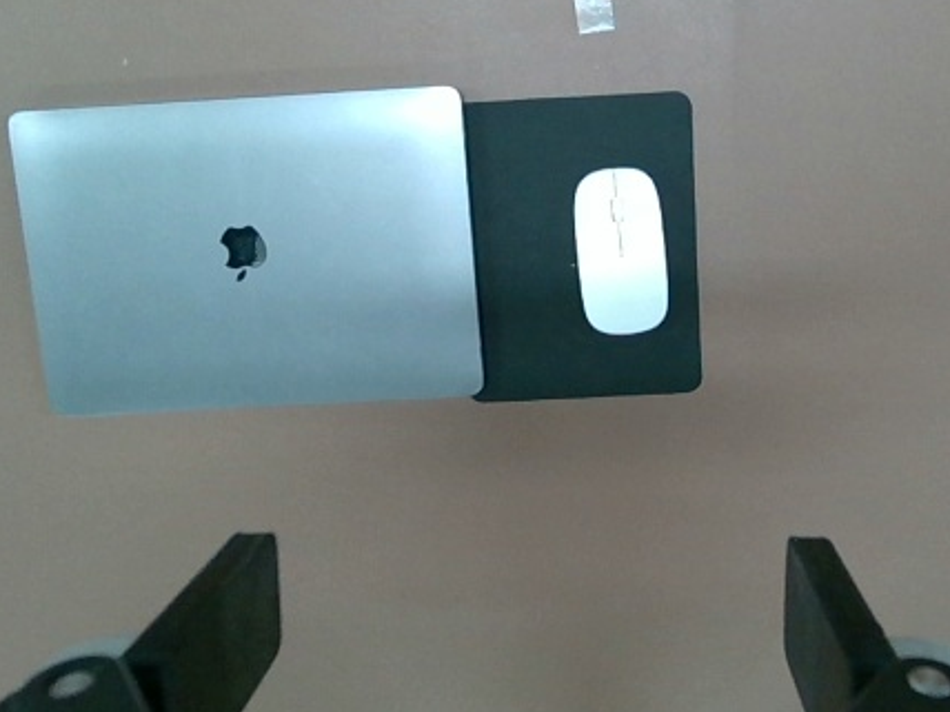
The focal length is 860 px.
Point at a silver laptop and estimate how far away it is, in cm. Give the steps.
Position in the image: (238, 253)
Opposite edges: (30, 265), (471, 240)
Span in the image = sqrt((471 - 30)**2 + (265 - 240)**2) = 442 px
True span ~ 30.1 cm
Depth = focal length * true span / span in the image = 860 * 30.1 / 442 = 58.6 cm
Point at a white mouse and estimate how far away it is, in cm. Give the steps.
Position in the image: (622, 278)
Opposite edges: (615, 168), (627, 334)
Span in the image = sqrt((627 - 615)**2 + (334 - 168)**2) = 166 px
True span ~ 11.4 cm
Depth = focal length * true span / span in the image = 860 * 11.4 / 166 = 59.1 cm
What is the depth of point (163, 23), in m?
0.567
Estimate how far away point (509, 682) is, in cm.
63.5
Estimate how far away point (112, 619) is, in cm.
63.0
